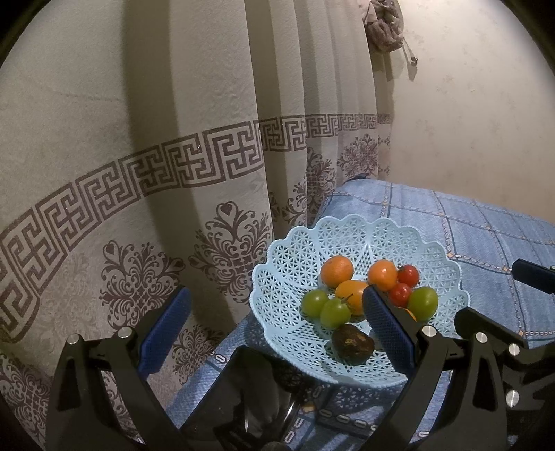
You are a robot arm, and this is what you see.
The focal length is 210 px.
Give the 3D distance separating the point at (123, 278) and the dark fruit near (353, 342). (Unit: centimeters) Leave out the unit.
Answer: 22.4
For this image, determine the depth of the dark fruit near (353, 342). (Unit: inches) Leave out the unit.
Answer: 5.7
